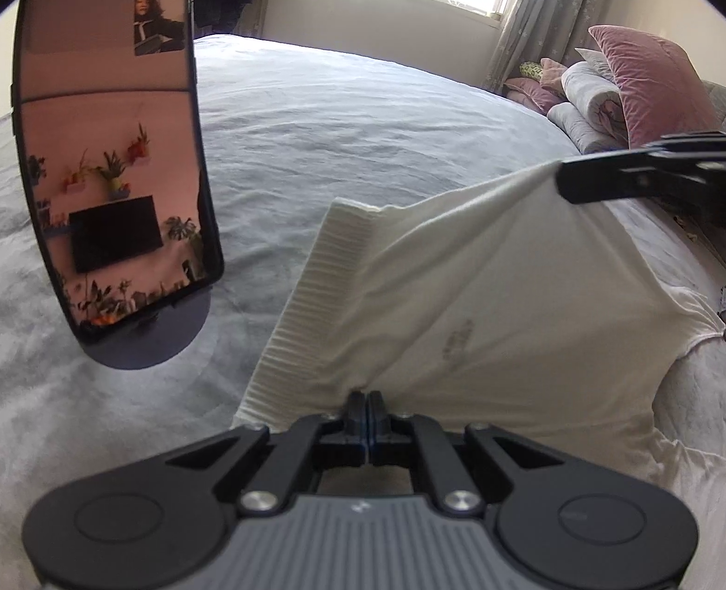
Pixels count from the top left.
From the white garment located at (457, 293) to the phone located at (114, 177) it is 14.4 centimeters.
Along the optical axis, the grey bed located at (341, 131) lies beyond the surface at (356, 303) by 25.7 centimeters.
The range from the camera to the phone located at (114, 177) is 9.9 centimeters.
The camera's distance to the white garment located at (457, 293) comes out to 14.0 centimeters.
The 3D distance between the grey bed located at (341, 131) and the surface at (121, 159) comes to 35.0 centimeters.
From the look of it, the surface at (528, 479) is 6.0 centimeters from the camera.
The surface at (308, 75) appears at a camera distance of 67.0 centimeters.
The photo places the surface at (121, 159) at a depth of 9.9 centimeters.
